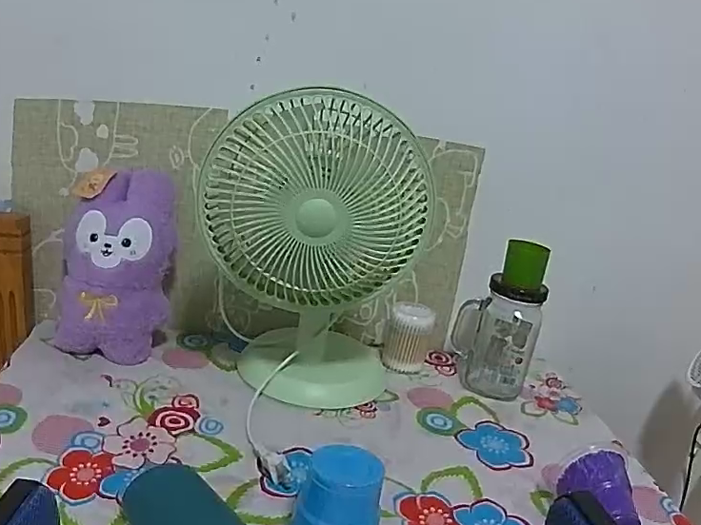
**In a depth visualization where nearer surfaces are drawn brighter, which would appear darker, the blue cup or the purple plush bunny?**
the purple plush bunny

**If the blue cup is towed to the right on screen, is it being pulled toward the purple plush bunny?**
no

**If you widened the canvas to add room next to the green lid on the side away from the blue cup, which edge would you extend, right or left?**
right

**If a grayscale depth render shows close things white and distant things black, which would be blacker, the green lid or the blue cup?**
the green lid

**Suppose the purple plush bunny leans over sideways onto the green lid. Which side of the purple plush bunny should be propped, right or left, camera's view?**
right

